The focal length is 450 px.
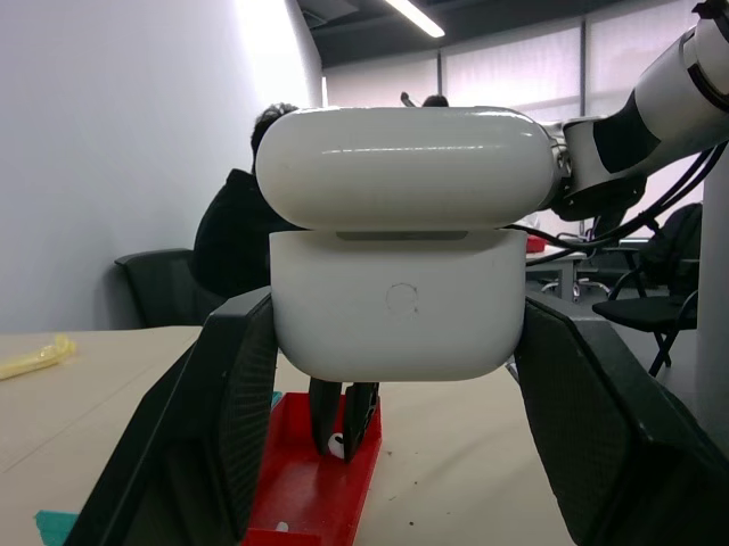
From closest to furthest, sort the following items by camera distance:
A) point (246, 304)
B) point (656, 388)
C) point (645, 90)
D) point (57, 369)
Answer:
point (656, 388) → point (246, 304) → point (645, 90) → point (57, 369)

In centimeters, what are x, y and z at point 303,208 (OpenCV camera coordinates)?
(-1.0, -1.1, 7.6)

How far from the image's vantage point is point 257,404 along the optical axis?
3.06 inches

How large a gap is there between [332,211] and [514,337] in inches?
1.69

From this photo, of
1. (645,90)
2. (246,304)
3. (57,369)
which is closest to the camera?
(246,304)

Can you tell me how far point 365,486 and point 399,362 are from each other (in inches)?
9.66

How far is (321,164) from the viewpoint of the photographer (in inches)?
2.86

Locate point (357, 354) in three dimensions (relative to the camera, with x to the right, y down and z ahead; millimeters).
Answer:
(-1, 16, 88)

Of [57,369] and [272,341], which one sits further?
[57,369]

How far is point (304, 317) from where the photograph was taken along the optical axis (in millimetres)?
87

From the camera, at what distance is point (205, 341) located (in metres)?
0.073

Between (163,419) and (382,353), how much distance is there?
0.041m

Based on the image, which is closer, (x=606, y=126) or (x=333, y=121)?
(x=333, y=121)

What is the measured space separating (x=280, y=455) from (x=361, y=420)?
0.088 metres

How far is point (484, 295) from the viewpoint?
0.083 metres

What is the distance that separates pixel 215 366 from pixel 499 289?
0.051 metres

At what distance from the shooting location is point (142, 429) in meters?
0.062

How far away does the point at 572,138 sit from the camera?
0.350 m

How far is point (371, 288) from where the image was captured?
0.086m

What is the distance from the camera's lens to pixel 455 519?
27.4 centimetres

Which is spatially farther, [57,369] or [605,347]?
[57,369]

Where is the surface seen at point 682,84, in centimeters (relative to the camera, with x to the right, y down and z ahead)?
(20.6, -12.2, 28.6)

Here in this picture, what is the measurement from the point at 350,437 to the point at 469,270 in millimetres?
218
